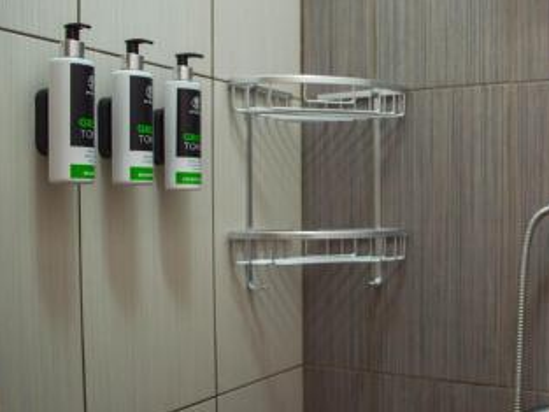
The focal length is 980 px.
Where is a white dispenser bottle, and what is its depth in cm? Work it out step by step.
Position in the image: (72, 113)
Edge pixels: (71, 181), (72, 23)
Span in the image = √((72 − 71)² + (181 − 23)²) = 158 px
True span ≈ 19.8 cm
Distance from the camera = focal length × true span ÷ span in the image = 980 × 19.8 ÷ 158 = 122.8 cm
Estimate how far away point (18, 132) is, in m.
1.230
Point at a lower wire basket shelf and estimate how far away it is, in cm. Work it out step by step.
Position in the image: (318, 246)
Edge pixels: (230, 248), (406, 246)
Span in the image = √((406 − 230)² + (248 − 246)²) = 176 px
True span ≈ 30.0 cm
Distance from the camera = focal length × true span ÷ span in the image = 980 × 30.0 ÷ 176 = 167.0 cm
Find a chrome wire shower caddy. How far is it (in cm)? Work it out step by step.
Position in the image: (316, 111)
Edge pixels: (316, 76), (316, 263)
Span in the image = 263 − 76 = 187 px
True span ≈ 31.9 cm
Distance from the camera = focal length × true span ÷ span in the image = 980 × 31.9 ÷ 187 = 167.2 cm
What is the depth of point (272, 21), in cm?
166.0
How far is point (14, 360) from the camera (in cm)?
123.4
